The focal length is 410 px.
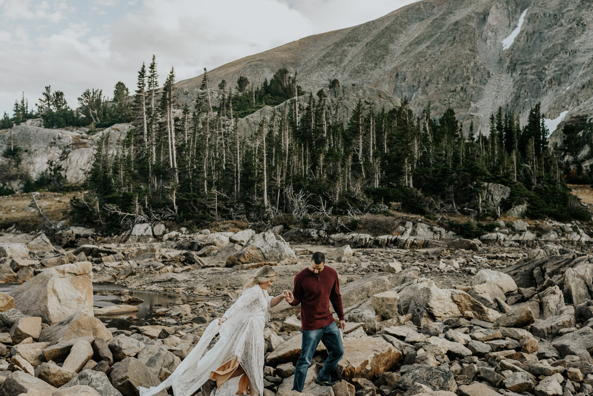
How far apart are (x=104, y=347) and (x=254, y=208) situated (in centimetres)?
3559

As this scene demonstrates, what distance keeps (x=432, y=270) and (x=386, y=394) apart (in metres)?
14.2

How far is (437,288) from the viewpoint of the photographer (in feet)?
33.7

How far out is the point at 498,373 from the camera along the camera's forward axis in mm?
6538

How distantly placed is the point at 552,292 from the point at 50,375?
37.5ft

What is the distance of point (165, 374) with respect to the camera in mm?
6506

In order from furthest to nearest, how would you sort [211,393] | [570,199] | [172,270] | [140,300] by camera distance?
[570,199] > [172,270] > [140,300] > [211,393]

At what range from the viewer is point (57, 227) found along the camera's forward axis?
38.8m

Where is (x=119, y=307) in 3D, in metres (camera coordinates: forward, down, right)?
(14.07, 3.84, -6.22)

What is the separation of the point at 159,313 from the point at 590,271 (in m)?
13.2

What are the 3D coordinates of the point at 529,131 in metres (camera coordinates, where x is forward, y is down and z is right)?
(73.20, -11.65, 41.09)

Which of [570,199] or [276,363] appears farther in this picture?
[570,199]

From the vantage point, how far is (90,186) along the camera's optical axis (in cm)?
5181

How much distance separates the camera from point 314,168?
181ft

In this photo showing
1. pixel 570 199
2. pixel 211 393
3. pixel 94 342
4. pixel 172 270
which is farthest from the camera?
pixel 570 199

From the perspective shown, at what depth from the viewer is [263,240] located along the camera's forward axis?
77.8ft

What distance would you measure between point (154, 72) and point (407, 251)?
44747 mm

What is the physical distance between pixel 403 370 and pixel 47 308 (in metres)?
8.38

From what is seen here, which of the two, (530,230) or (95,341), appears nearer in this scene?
(95,341)

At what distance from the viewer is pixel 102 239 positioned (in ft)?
117

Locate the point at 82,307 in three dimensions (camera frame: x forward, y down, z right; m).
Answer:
(10.49, 2.87, -5.62)

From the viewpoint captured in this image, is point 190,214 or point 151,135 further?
point 151,135

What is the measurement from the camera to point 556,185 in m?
50.4
